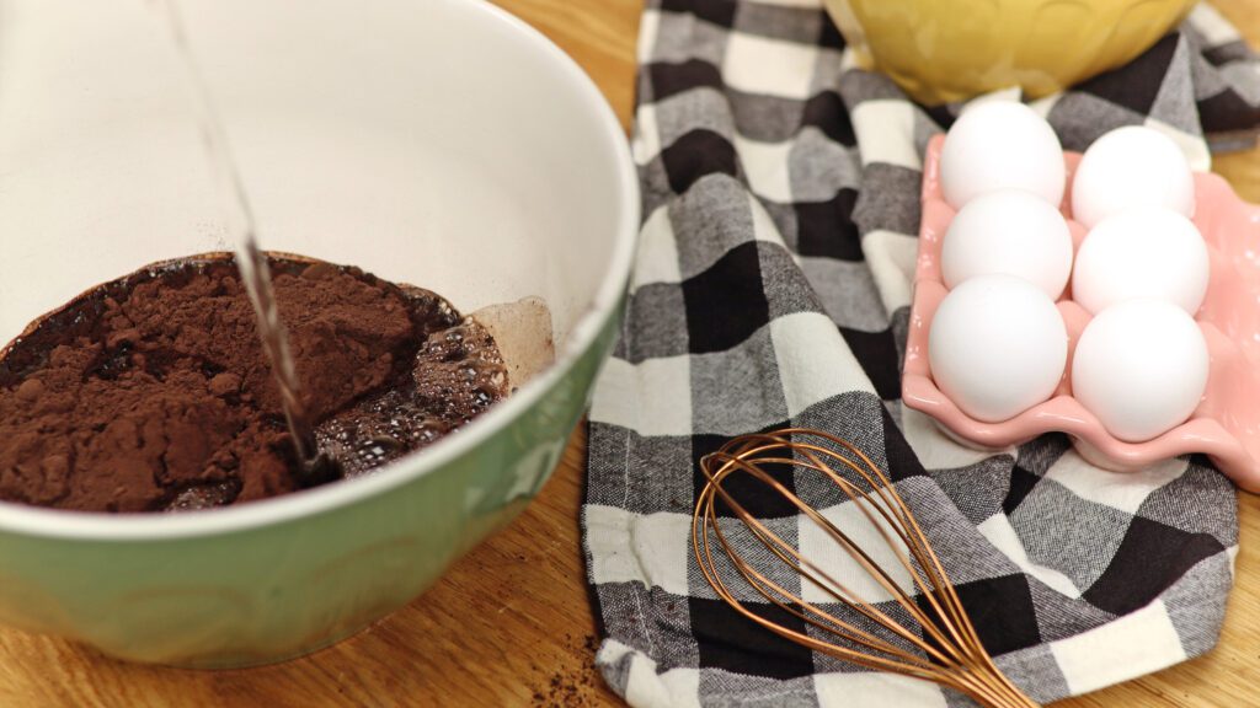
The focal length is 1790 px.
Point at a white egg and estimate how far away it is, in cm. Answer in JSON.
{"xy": [997, 347], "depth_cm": 58.9}
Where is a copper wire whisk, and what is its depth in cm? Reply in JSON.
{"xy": [896, 526], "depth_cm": 57.3}
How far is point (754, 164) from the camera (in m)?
0.73
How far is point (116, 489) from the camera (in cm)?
49.9
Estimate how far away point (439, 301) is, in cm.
59.9
